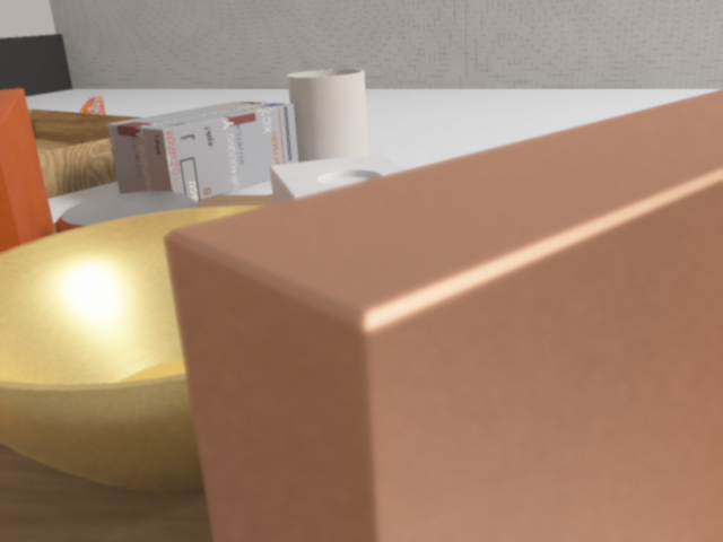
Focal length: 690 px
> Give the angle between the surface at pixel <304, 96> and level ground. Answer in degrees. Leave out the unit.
90
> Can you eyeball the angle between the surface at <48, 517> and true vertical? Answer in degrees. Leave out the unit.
90
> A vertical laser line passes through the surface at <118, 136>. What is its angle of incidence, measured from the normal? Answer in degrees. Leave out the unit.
90
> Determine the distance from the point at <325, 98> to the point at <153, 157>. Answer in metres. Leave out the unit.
0.17
